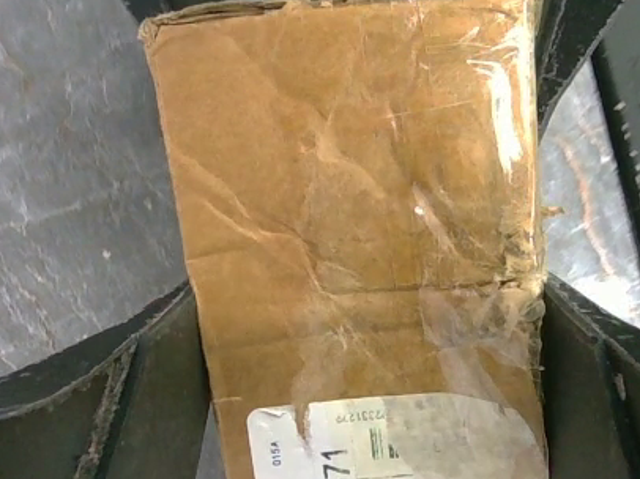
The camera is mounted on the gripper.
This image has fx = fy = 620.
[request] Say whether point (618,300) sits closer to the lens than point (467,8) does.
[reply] no
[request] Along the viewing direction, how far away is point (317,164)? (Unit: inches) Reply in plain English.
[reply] By my estimate, point (317,164) is 4.6 inches from the camera.
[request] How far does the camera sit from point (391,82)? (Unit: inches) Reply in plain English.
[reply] The picture puts point (391,82) at a depth of 4.4 inches.
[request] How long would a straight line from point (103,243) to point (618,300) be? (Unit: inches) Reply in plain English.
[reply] The Euclidean distance from point (103,243) to point (618,300) measures 8.6 inches.
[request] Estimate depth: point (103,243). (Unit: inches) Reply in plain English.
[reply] From where the picture was taken, point (103,243) is about 10.2 inches away.
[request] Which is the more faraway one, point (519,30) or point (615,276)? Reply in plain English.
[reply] Ranking point (519,30) and point (615,276) by depth, the farther comes out as point (615,276).
